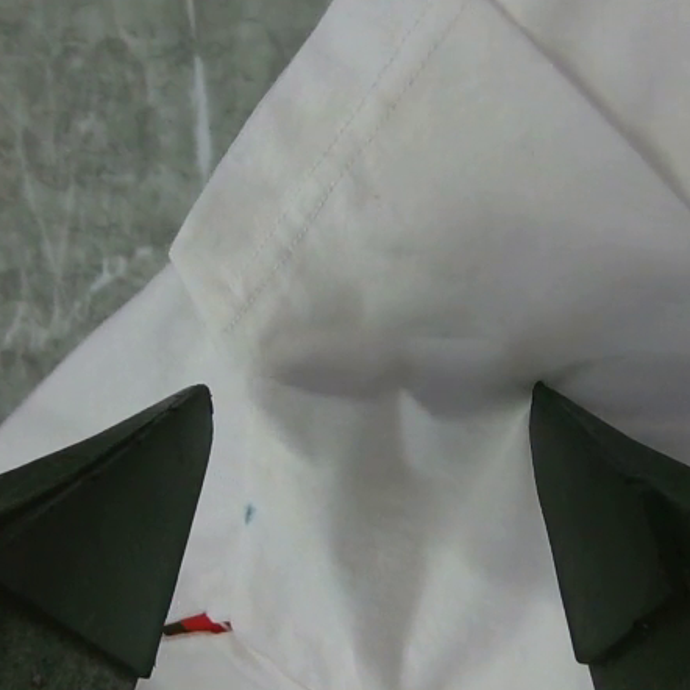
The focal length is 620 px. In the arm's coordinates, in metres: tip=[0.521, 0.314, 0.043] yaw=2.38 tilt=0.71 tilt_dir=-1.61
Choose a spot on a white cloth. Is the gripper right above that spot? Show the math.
White cloth: pixel (576, 170)
Spot straight below the gripper: (398, 376)
Error right in the picture: about 0.040 m
Error up in the picture: about 0.055 m
Picture right, in the arm's axes = (cos(yaw), sin(yaw)) = (cos(2.38), sin(2.38)) = (-0.724, 0.690)
Picture up, in the arm's axes = (-sin(yaw), cos(yaw)) = (-0.690, -0.724)
Move = error right * picture right + error up * picture up = 0.040 * (-0.724, 0.690) + 0.055 * (-0.690, -0.724) = (-0.067, -0.012) m
New position = tip + move = (0.521, 0.314) + (-0.067, -0.012) = (0.454, 0.302) m
Length of the move = sqrt((-0.067)^2 + (-0.012)^2) = 0.068 m
Lined up (within 0.02 m)? 0.068 >= 0.02, so no
